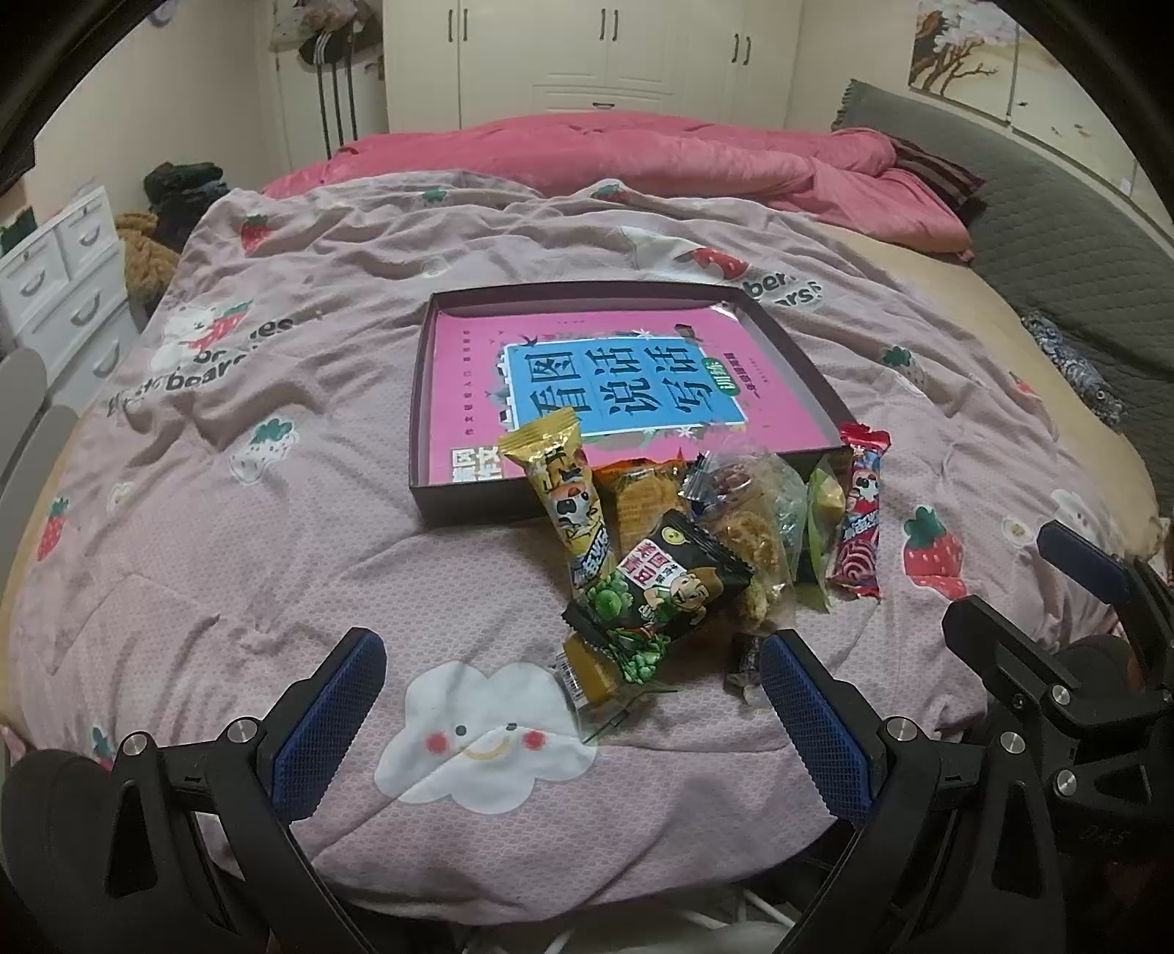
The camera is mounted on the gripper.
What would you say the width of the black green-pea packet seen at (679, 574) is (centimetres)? 4.1cm
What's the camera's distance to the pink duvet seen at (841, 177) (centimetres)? 82.1cm
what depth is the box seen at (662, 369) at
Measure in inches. 13.5in
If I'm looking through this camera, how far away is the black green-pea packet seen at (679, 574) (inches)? 7.1in
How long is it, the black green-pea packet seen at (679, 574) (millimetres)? 69mm
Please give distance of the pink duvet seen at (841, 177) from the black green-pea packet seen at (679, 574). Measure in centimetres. 129.0cm
